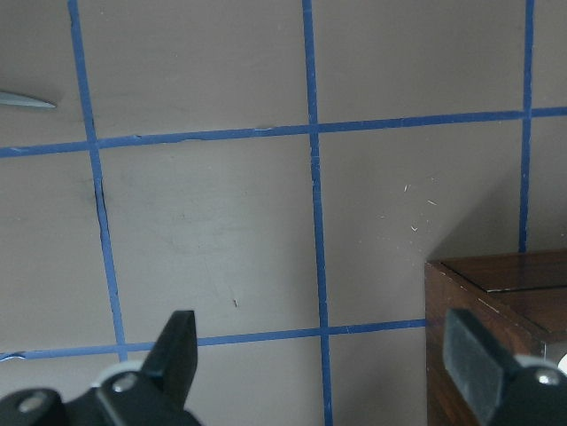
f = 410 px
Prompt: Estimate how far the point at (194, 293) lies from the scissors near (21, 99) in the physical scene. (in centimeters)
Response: 27.5 cm

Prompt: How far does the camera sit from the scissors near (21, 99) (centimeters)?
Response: 43.1 cm

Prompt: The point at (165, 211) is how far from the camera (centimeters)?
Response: 46.0 cm

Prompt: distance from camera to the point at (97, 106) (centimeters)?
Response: 43.8 cm

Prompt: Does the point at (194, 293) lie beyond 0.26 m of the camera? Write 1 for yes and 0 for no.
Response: 1

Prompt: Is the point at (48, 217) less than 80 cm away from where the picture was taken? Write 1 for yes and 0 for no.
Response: 1

